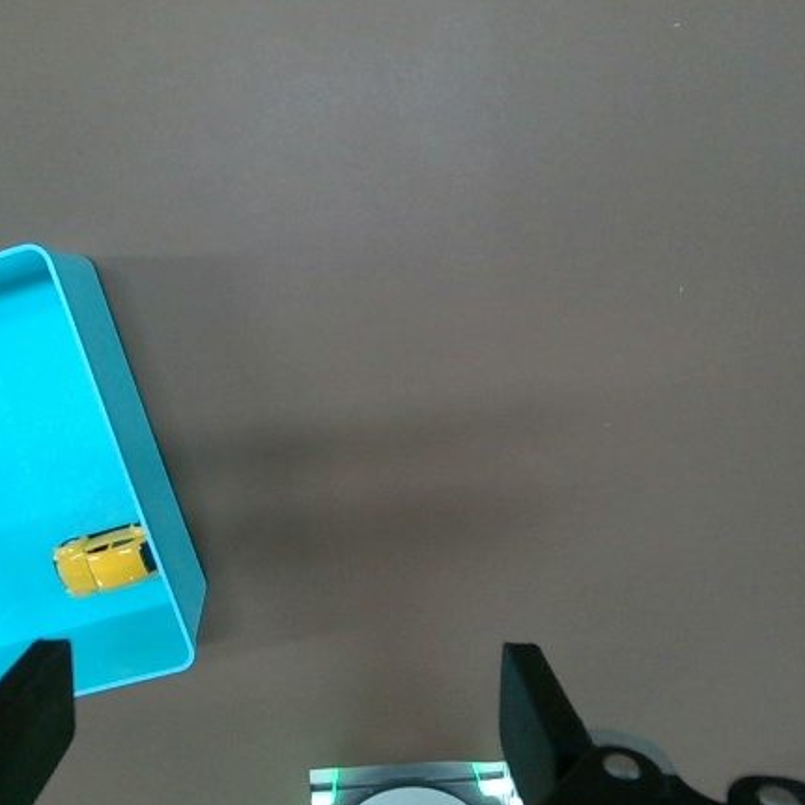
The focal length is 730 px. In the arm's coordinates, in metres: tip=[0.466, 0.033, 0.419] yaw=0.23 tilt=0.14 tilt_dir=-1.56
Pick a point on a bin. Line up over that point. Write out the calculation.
Bin: at (135, 432)
Spot straight below the gripper: (339, 339)
Gap right in the picture: about -0.156 m
Gap up in the picture: about -0.062 m
Picture right, in the arm's axes = (cos(yaw), sin(yaw)) = (cos(0.23), sin(0.23)) = (0.974, 0.228)
Picture up, in the arm's axes = (-sin(yaw), cos(yaw)) = (-0.228, 0.974)
Move = gap right * picture right + gap up * picture up = -0.156 * (0.974, 0.228) + (-0.062) * (-0.228, 0.974) = (-0.138, -0.096) m
Target = tip + move = (0.466, 0.033) + (-0.138, -0.096) = (0.328, -0.063) m
Length of the move = sqrt((-0.138)^2 + (-0.096)^2) = 0.168 m
Lined up already (within 0.02 m)? 0.168 >= 0.02, so no
